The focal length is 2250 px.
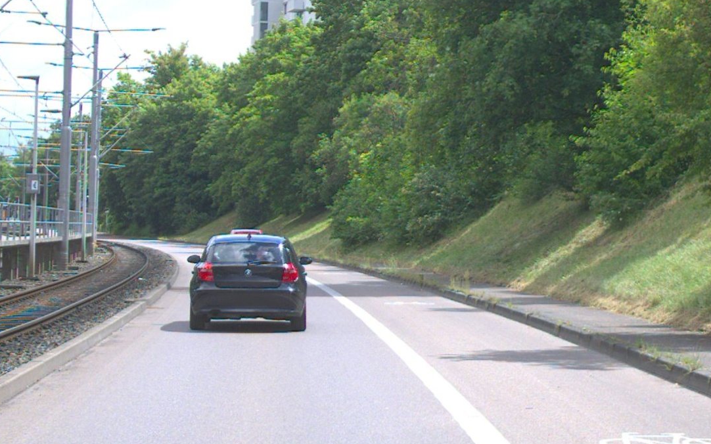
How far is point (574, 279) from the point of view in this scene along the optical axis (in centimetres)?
4660

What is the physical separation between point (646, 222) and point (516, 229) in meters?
20.5

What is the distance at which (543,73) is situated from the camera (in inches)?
2212

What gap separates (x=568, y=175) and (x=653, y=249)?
26.7 meters

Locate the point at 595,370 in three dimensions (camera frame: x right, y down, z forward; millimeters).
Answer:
(2633, 1615, 24670)

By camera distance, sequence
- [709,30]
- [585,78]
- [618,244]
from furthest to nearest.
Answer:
[585,78]
[618,244]
[709,30]

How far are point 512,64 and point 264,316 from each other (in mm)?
25901

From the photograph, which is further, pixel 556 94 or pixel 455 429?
pixel 556 94

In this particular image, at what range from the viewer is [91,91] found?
7497cm

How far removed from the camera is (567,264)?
2027 inches

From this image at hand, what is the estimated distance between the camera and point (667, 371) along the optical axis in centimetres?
2415

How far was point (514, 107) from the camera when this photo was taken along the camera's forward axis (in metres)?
58.3

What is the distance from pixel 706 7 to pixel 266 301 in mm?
7998

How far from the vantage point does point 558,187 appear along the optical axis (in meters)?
69.5

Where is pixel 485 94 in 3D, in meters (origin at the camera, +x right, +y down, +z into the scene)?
(3.26, -3.17, 56.32)

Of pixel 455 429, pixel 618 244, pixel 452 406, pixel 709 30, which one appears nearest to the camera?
pixel 455 429

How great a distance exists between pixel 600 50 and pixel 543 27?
5.03ft

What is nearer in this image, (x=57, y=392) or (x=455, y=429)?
(x=455, y=429)

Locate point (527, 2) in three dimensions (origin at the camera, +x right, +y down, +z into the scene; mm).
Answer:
(4469, -5652, 58358)

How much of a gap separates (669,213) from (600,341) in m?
18.4

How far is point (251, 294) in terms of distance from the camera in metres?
31.9

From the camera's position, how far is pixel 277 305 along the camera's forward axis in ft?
104

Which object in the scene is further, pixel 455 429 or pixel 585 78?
pixel 585 78
